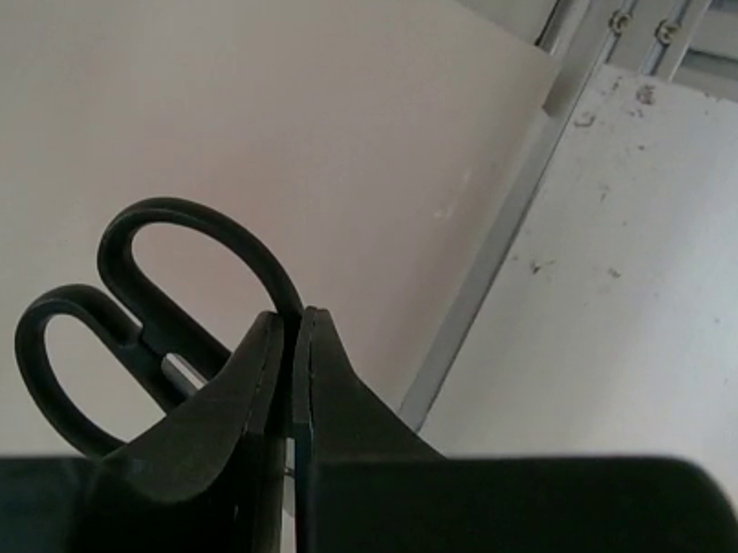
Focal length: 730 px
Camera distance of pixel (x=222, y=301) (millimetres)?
359 mm

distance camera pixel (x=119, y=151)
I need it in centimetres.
29.6 cm

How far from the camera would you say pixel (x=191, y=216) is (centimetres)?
15.4 cm

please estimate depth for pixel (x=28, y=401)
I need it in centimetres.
32.8 cm

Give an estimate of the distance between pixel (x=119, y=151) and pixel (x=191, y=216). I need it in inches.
6.4 in

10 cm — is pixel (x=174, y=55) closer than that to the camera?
no

